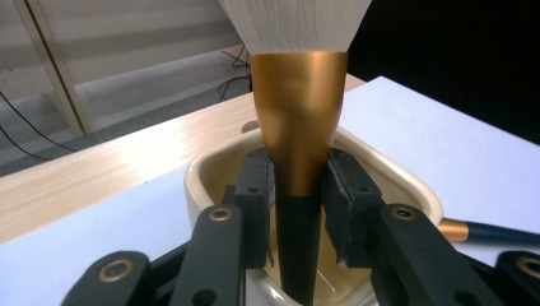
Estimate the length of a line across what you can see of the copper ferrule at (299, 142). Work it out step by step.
True span ≈ 4.3 cm
Endpoints: (299, 52), (299, 195)
Apparent span = 195 - 52 = 143 px
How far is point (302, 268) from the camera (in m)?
0.098
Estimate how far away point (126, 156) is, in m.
0.290
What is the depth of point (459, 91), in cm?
63.1
